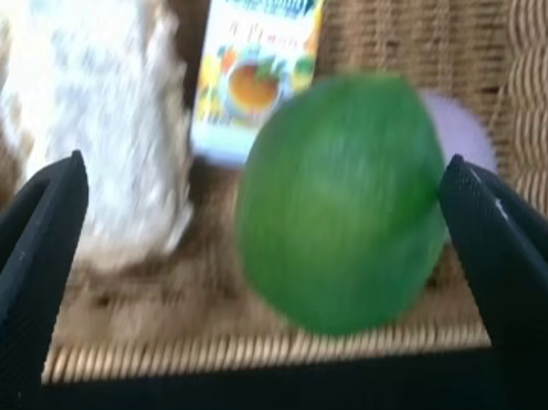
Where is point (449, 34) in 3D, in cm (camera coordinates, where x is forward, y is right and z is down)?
(24.5, 8.3, -8.2)

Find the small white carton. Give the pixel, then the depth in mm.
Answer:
(260, 49), 174 mm

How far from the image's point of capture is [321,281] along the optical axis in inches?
4.95

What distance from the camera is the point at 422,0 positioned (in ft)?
0.789

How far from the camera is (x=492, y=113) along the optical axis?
0.251 m

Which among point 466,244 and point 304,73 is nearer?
point 466,244

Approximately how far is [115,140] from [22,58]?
0.128ft

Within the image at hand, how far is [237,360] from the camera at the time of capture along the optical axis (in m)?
0.159

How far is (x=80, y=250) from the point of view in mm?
177

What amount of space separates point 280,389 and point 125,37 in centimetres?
16.5

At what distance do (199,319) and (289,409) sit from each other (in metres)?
0.074

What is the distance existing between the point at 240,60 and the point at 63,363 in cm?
11.6

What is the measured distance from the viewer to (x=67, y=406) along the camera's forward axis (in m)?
0.209

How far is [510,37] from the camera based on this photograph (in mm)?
246

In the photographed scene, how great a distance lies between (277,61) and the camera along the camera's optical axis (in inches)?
6.90

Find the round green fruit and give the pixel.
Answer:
[341, 205]

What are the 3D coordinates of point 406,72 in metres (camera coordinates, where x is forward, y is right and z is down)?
(0.240, 0.062, -0.063)

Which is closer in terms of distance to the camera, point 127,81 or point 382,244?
point 382,244

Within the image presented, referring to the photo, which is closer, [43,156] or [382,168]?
[382,168]
